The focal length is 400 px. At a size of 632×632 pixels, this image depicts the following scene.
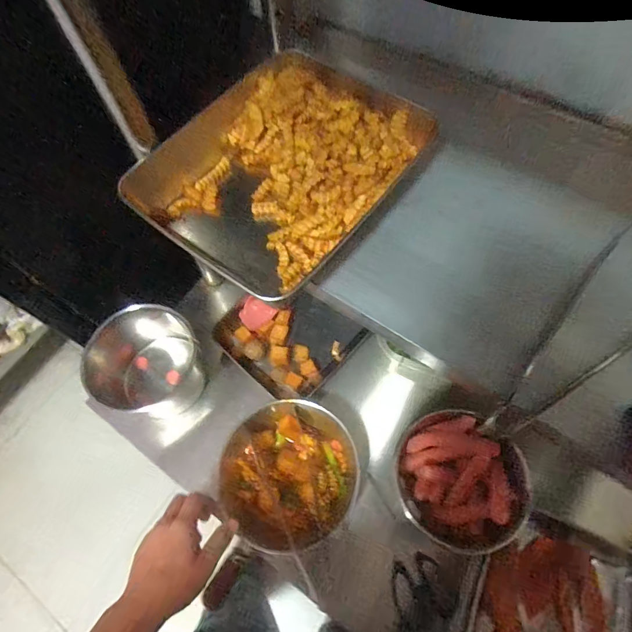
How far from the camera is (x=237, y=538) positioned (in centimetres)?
48.5

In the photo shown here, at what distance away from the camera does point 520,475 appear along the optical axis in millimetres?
474

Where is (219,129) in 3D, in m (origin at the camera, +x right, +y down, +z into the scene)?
(-0.122, -0.235, 0.501)

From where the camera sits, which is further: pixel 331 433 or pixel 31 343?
pixel 31 343

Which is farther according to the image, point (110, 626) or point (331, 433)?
point (331, 433)

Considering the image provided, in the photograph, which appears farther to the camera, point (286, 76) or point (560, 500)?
point (560, 500)

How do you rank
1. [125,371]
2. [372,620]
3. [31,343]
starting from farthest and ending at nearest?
1. [31,343]
2. [125,371]
3. [372,620]

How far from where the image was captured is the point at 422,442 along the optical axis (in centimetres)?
51.4

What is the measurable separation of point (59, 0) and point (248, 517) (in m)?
0.562

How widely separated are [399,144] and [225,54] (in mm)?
228

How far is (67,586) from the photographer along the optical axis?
1.408 m

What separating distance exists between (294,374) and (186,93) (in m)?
0.396

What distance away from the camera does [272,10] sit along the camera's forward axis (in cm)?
49.6

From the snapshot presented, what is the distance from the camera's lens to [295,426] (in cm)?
55.7

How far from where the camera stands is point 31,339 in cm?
132.1

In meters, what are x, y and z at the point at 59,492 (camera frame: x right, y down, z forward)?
(-0.942, 0.650, 1.458)

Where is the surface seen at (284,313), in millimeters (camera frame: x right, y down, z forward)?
(-51, -3, 655)

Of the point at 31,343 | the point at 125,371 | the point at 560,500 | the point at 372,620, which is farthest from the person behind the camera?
the point at 31,343

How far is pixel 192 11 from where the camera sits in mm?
410

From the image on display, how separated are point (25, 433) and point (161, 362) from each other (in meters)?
1.135

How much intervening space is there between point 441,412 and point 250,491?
0.907 feet

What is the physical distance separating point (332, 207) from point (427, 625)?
0.525m

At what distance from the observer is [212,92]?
468 millimetres
